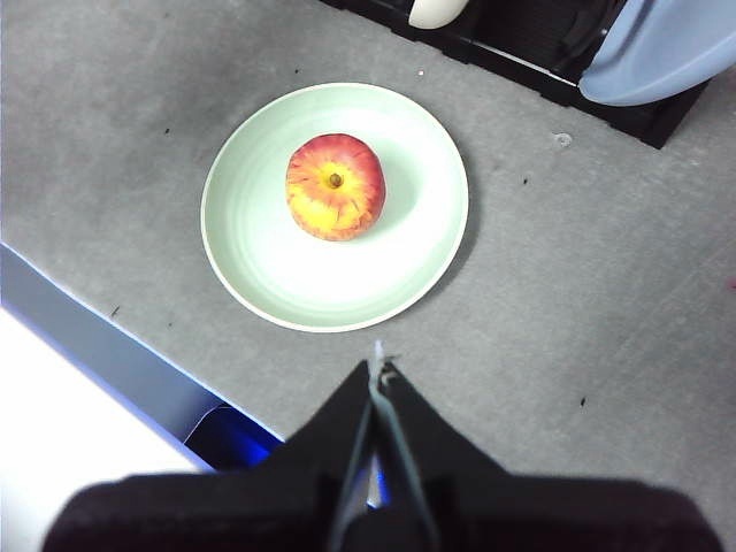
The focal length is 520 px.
What width must the gripper clear to close on the apple at (336,186)? Give it in cm. A rough figure will do. Just the number.
7
Can you estimate how wide the green plate at (305,282) actually is? Give it in cm. A rough figure will do. Just the number.
20
distance from the green plate at (305,282) to the apple at (336,186)? Give it in cm. A rough figure will do. Just the number.
8
What's the distance from my viewpoint to the apple at (336,186)? Give it in cm. A rough figure will do. Just the number.
35
